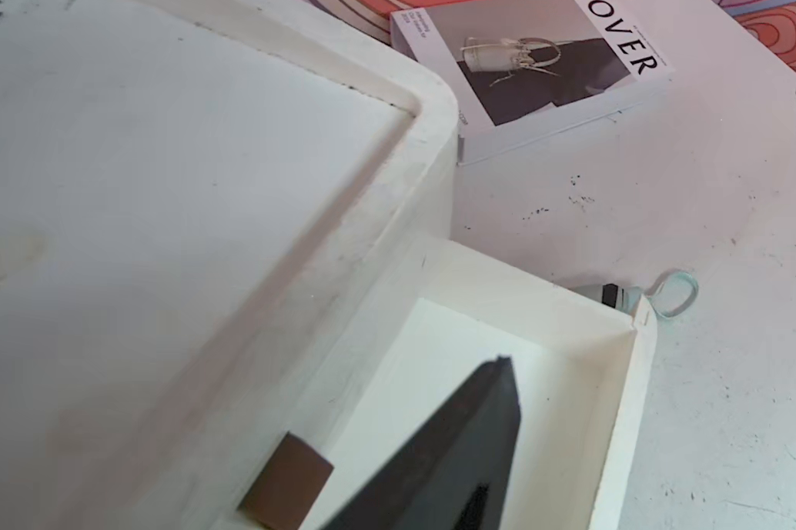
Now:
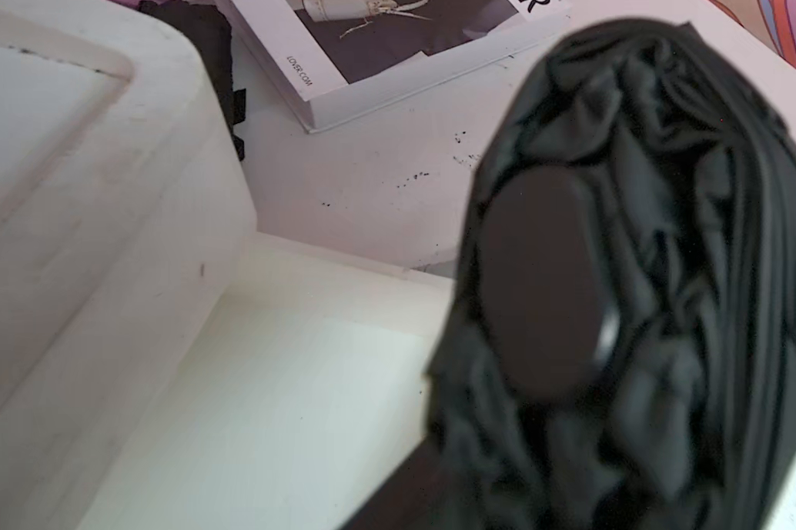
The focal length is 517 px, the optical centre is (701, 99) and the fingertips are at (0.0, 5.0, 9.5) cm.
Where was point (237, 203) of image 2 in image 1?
[447, 213]
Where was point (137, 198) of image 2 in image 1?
[420, 197]
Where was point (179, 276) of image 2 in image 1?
[413, 264]
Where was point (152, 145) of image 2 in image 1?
[431, 160]
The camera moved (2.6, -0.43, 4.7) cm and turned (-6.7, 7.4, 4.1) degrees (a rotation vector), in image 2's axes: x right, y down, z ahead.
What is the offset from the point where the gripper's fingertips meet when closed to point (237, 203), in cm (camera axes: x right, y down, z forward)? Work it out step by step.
Same point in image 1: (447, 213)
Lens distortion: small
With the camera's turn undone = (447, 213) rotated by (6.7, -7.4, -4.1) degrees = (372, 178)
Parallax in x = 372 - 237 = 135 px
Pixels from centre = 372 - 701 = -329 px
Depth = (focal length * move right - pixels from centre * move ahead) / parallax = (517 * 2.6 - (-329) * 4.7) / 135 = (1344.2 - (-1546.3)) / 135 = 2890.5 / 135 = 21.4 cm
Right of the camera ~ -19.3 cm
Down from the camera ~ 4.1 cm
From the fingertips = (right, down, depth) - fingertips = (-19.3, 4.1, 21.4) - (0.0, 5.0, 9.5) = (-19.3, -0.9, 11.9) cm
Between the fingers? no
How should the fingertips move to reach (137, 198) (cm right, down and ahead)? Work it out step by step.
Same point in image 1: (420, 197)
Lens distortion: small
With the camera's turn undone = (420, 197) rotated by (6.7, -7.4, -4.1) degrees = (339, 164)
Parallax in x = 339 - 137 = 202 px
Pixels from centre = 339 - 701 = -362 px
Depth = (focal length * move right - pixels from centre * move ahead) / parallax = (517 * 2.6 - (-362) * 4.7) / 202 = (1344.2 - (-1701.4)) / 202 = 3045.6 / 202 = 15.1 cm
Right of the camera ~ -16.5 cm
Down from the camera ~ 2.7 cm
From the fingertips = (right, down, depth) - fingertips = (-16.5, 2.7, 15.1) - (0.0, 5.0, 9.5) = (-16.5, -2.3, 5.6) cm
Between the fingers? no
